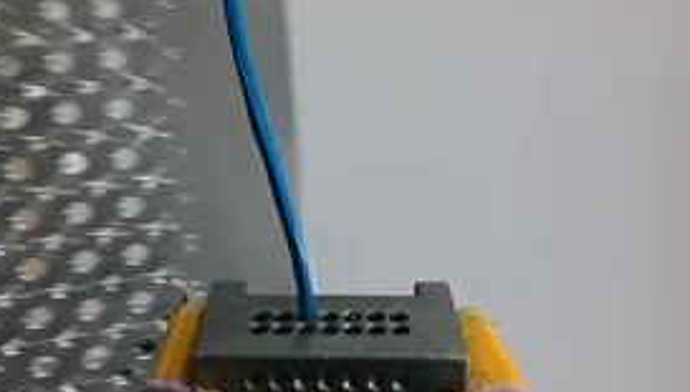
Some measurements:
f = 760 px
(1) Which is further into the scene, the spot at pixel 84,373 or the spot at pixel 491,135?
Solution: the spot at pixel 491,135
(2) Can you tell how far the spot at pixel 655,340 is from the camera? (Unit: m)
Solution: 0.396 m
(3) What's the z-distance of the spot at pixel 322,221 from the camera? (Unit: m)
Solution: 0.336 m
(4) Find the distance between the spot at pixel 279,56 and the camera. (Unit: m)
Solution: 0.323 m
(5) Depth estimate for the spot at pixel 420,6, please. (Unit: m)
Solution: 0.343 m
(6) What's the depth to the spot at pixel 163,279? (Unit: m)
Solution: 0.313 m
